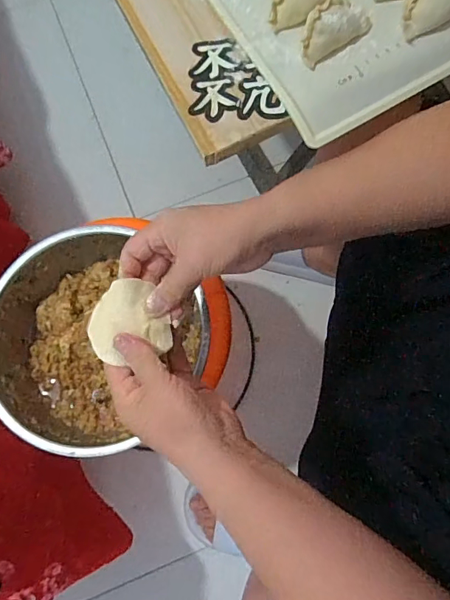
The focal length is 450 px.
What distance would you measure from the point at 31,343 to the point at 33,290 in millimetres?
60

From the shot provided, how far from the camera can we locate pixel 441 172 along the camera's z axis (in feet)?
1.06

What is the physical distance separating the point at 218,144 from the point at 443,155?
16.3 centimetres

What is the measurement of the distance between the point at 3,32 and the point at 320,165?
1.06 meters

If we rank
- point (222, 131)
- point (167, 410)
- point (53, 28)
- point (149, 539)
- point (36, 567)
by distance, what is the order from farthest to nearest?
point (53, 28) → point (149, 539) → point (36, 567) → point (222, 131) → point (167, 410)

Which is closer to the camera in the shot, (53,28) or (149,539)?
(149,539)

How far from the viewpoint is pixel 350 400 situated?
55.6 cm

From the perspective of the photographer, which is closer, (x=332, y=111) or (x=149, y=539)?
(x=332, y=111)

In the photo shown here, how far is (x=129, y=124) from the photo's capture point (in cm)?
90.9

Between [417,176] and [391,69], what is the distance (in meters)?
0.09

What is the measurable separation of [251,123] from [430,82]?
0.14 meters

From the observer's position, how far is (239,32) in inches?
13.86

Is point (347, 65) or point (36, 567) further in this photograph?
point (36, 567)

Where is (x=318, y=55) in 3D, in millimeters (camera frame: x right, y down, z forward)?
(71, -184, 336)

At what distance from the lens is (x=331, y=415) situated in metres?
0.59

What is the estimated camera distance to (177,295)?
13.70 inches

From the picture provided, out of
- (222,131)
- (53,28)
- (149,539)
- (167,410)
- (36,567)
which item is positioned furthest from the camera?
(53,28)

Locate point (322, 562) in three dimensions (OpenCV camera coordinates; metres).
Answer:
(0.058, 0.156, 0.271)

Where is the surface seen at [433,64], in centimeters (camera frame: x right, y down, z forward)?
(16.1, -18.1, 34.1)

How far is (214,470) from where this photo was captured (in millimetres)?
300

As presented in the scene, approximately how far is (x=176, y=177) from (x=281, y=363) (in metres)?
0.42

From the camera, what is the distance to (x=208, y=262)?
33.9cm

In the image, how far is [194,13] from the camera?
1.182 feet
